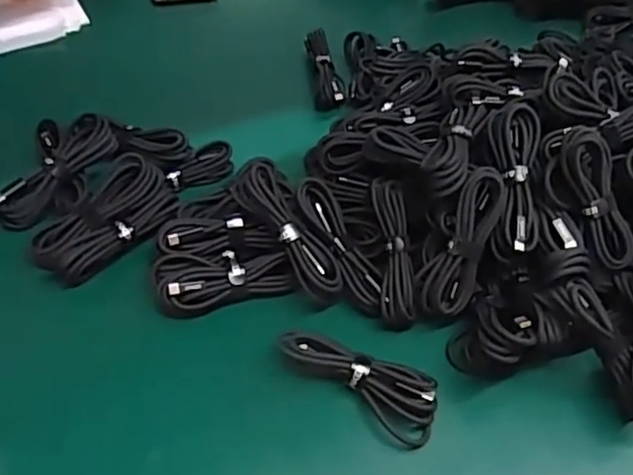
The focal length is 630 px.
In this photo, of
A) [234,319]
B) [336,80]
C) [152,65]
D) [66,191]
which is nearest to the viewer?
[234,319]

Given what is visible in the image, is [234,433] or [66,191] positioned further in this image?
[66,191]

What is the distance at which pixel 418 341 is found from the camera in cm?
46.3

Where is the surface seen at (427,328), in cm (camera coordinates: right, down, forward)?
(8.2, 6.8, 46.9)

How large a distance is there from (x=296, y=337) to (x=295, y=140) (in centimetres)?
24.2

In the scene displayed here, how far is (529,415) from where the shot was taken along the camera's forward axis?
1.416 feet

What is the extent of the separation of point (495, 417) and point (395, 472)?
0.263 feet

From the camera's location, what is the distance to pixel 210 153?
1.791 ft

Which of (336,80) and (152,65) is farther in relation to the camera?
(152,65)

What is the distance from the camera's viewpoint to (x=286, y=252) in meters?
0.465

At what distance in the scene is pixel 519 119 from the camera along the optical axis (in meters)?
0.463

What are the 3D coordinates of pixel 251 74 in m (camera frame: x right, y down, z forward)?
(-0.076, -0.192, 0.745)

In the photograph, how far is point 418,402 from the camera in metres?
0.414

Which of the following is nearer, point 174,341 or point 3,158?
point 174,341

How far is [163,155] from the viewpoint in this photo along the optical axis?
1.743 ft

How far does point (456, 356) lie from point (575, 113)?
0.205 m

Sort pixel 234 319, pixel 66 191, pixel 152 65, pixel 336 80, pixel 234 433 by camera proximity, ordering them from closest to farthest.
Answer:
pixel 234 433 < pixel 234 319 < pixel 66 191 < pixel 336 80 < pixel 152 65

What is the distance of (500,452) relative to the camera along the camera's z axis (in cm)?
41.5

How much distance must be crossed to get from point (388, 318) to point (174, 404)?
0.524 ft

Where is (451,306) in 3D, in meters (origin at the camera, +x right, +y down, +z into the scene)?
(0.096, 0.049, 0.451)

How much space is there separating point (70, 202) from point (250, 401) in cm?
22.1

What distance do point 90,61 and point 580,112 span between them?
496mm

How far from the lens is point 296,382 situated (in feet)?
1.424
